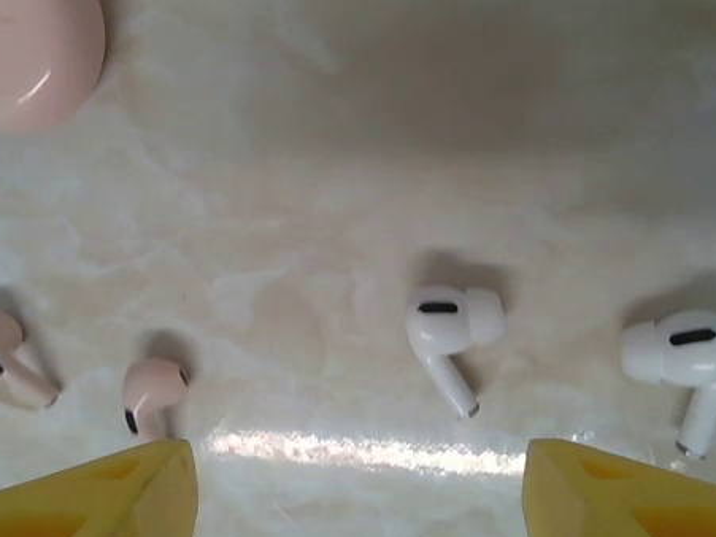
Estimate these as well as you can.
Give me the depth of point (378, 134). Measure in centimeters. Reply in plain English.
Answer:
Roughly 14.1cm.
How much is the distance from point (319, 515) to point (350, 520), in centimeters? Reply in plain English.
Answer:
Straight line: 0.8cm.
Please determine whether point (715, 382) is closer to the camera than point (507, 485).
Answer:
yes
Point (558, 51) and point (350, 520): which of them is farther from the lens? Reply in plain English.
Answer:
Point (350, 520) sits farther back.
